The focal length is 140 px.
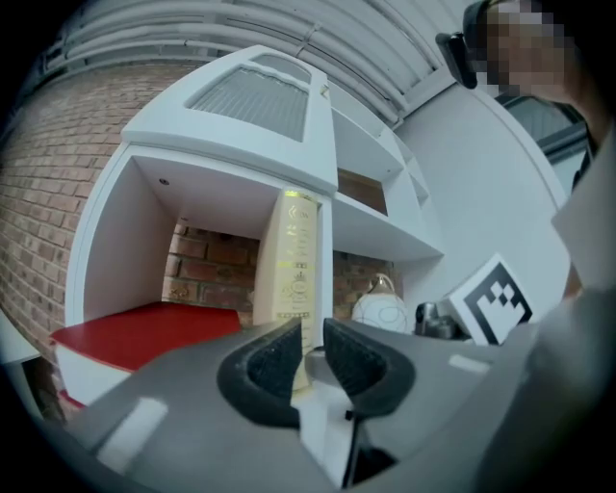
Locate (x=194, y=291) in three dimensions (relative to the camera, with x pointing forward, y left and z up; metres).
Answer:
(0.321, 0.314, -0.122)

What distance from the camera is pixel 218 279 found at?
36.1cm

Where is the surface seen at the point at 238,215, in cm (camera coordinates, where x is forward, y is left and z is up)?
(23.9, 13.0, 5.5)

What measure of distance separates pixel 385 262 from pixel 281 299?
0.78m

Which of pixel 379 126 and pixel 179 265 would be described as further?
pixel 379 126

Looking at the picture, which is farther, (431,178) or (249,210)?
(431,178)

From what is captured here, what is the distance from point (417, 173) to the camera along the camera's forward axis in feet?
2.30

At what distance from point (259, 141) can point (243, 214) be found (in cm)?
12.6

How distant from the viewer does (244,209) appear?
0.22 metres

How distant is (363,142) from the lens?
411mm

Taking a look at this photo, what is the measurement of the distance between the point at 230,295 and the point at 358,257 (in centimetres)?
54.1

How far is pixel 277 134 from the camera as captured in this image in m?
0.17

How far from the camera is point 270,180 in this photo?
0.548ft

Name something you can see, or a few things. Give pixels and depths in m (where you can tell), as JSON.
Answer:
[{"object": "flat red slab", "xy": [145, 327]}, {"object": "thick cream book", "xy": [294, 280], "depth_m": 0.141}]

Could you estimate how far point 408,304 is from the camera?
662 millimetres

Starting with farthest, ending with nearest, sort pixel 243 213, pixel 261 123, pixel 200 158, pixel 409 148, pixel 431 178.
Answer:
pixel 409 148, pixel 431 178, pixel 243 213, pixel 261 123, pixel 200 158

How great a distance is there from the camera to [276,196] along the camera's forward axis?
189mm

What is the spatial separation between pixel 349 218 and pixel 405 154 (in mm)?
843
